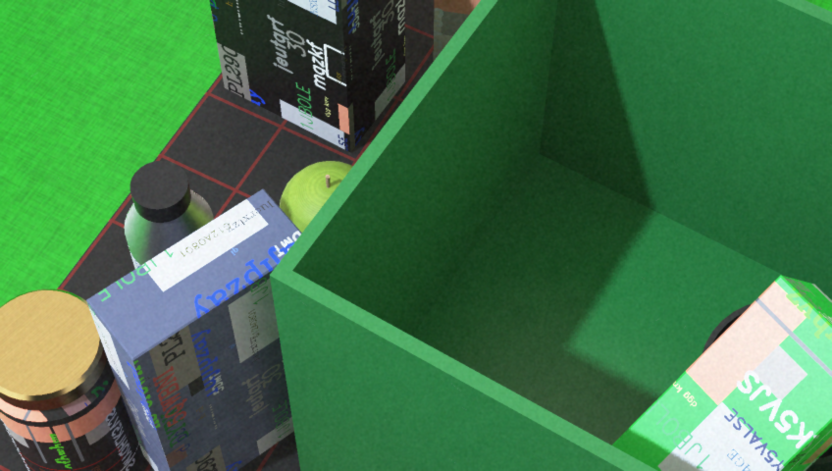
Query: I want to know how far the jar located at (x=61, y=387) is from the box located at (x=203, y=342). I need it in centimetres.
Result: 7.9 centimeters
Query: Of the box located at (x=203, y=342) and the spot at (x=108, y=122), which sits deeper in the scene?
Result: The spot at (x=108, y=122)
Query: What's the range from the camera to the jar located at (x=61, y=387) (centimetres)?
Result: 75.4 centimeters
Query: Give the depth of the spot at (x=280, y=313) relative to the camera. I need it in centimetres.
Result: 69.7 centimeters
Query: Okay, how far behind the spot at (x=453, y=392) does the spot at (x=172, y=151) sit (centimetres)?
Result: 31.3 centimeters
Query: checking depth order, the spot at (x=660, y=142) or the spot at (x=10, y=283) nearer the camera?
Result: The spot at (x=660, y=142)
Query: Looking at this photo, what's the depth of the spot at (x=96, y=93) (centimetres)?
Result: 192.8 centimeters
